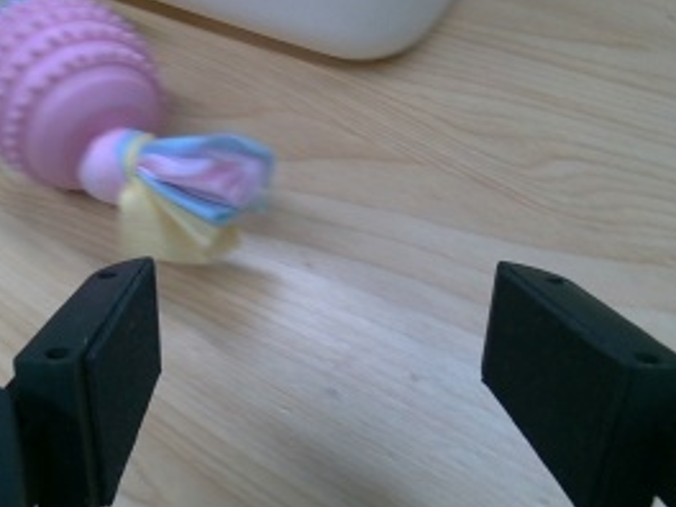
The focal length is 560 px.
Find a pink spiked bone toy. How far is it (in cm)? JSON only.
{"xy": [62, 80], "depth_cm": 14.6}
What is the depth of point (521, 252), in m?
0.173
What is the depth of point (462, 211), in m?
0.181
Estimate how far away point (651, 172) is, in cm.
18.5
